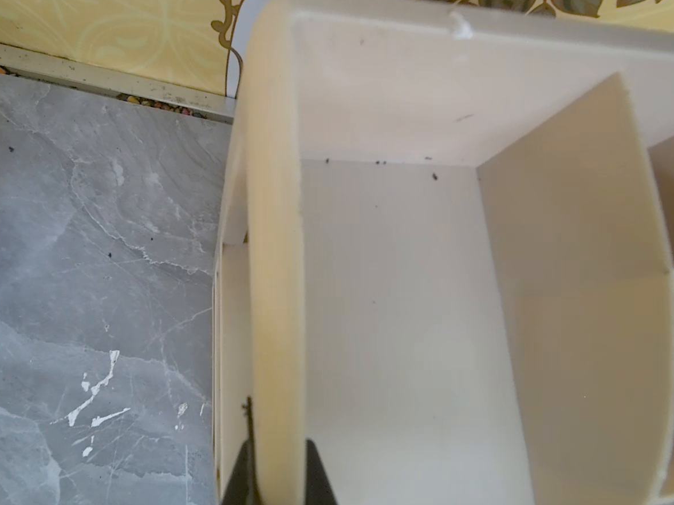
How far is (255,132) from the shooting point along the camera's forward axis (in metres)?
0.08

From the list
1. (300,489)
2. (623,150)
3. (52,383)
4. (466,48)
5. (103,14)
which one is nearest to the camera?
(300,489)

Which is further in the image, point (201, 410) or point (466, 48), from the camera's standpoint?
point (201, 410)

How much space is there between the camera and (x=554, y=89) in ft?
0.45

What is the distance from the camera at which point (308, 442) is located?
0.09m

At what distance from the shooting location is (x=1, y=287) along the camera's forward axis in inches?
10.54

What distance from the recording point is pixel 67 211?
296 mm

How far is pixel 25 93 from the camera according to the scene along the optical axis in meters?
0.30

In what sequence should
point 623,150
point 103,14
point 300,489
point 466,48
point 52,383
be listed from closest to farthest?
point 300,489 → point 466,48 → point 623,150 → point 52,383 → point 103,14

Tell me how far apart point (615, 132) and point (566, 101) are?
19 mm

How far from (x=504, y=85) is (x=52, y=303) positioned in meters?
0.33

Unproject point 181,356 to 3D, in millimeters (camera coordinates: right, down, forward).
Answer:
(-133, 82, 308)

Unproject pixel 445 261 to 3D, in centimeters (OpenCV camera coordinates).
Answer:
(4.6, 0.4, 18.5)

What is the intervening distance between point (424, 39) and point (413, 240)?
0.09 meters

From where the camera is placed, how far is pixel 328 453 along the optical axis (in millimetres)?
160

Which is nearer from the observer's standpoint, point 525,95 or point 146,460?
point 525,95

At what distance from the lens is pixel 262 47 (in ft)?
0.28

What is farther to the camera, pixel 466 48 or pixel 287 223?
pixel 466 48

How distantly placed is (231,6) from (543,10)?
0.23 metres

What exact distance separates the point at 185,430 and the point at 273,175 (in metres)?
0.29

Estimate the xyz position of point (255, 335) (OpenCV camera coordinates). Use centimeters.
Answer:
(-1.8, 1.7, 8.0)

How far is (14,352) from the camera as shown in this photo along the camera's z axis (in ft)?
0.86
